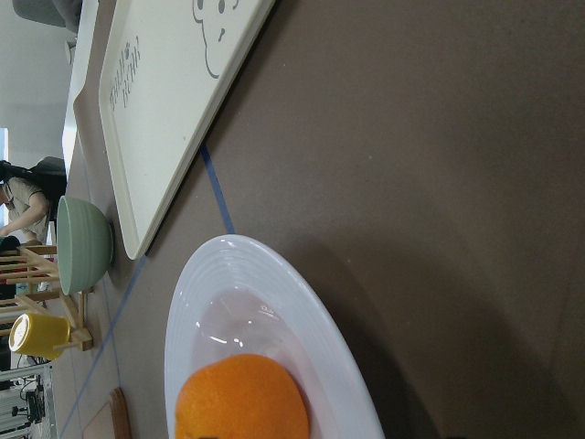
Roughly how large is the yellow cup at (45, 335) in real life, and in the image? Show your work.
Real size ≈ 9.3 cm
Edges: (12, 329), (68, 340)
Size in pixels = sqrt((68 - 12)^2 + (340 - 329)^2) = 57 px
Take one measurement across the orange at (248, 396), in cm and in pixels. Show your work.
Real size ≈ 6.4 cm
Edges: (178, 396), (301, 396)
Size in pixels = 301 - 178 = 123 px
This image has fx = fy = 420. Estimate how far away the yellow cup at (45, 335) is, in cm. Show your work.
Depth = focal length * real size / size in pixels = 420 * 9.3 / 57 = 68.5 cm
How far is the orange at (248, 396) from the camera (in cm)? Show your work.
Depth = focal length * real size / size in pixels = 420 * 6.4 / 123 = 21.9 cm
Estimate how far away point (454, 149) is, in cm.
15.3
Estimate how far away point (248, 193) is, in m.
0.275
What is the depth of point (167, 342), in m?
0.303
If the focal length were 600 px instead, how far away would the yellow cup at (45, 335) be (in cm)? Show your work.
Depth = focal length * real size / size in pixels = 600 * 9.3 / 57 = 97.9 cm
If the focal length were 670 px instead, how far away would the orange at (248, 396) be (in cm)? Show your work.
Depth = focal length * real size / size in pixels = 670 * 6.4 / 123 = 34.9 cm
